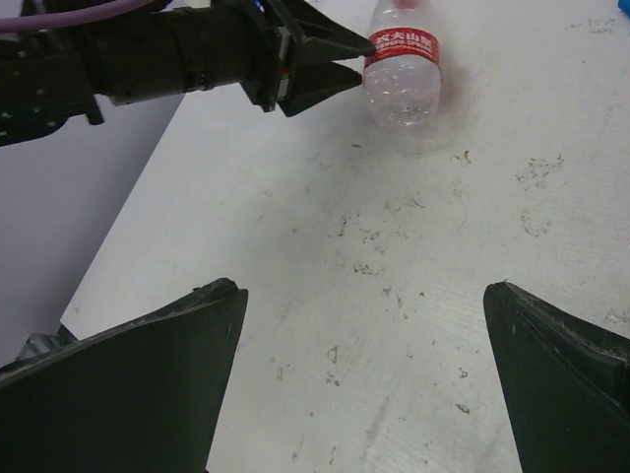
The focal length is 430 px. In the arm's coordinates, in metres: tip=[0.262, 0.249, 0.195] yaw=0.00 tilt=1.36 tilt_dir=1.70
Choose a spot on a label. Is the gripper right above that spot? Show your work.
Label: at (397, 41)
Spot straight below the gripper: (503, 365)
Gap right in the picture ~ -0.038 m
Gap up in the picture ~ 0.266 m
Picture right, in the arm's axes = (cos(yaw), sin(yaw)) = (cos(0.00), sin(0.00)) = (1.000, 0.000)
Picture up, in the arm's axes = (-sin(yaw), cos(yaw)) = (0.000, 1.000)
Move = gap right * picture right + gap up * picture up = -0.038 * (1.000, 0.000) + 0.266 * (0.000, 1.000) = (-0.038, 0.266) m
New position = tip + move = (0.262, 0.249) + (-0.038, 0.266) = (0.224, 0.515) m
Distance to move = sqrt((-0.038)**2 + 0.266**2) = 0.269 m
Lined up (within 0.02 m)? 0.269 >= 0.02, so no
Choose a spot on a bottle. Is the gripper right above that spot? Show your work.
Bottle: at (402, 73)
Spot straight below the gripper: (503, 365)
Gap right in the picture ~ -0.038 m
Gap up in the picture ~ 0.233 m
Picture right, in the arm's axes = (cos(yaw), sin(yaw)) = (cos(0.00), sin(0.00)) = (1.000, 0.000)
Picture up, in the arm's axes = (-sin(yaw), cos(yaw)) = (0.000, 1.000)
Move = gap right * picture right + gap up * picture up = -0.038 * (1.000, 0.000) + 0.233 * (0.000, 1.000) = (-0.038, 0.233) m
New position = tip + move = (0.262, 0.249) + (-0.038, 0.233) = (0.224, 0.482) m
Distance to move = sqrt((-0.038)**2 + 0.233**2) = 0.236 m
Lined up (within 0.02 m)? 0.236 >= 0.02, so no
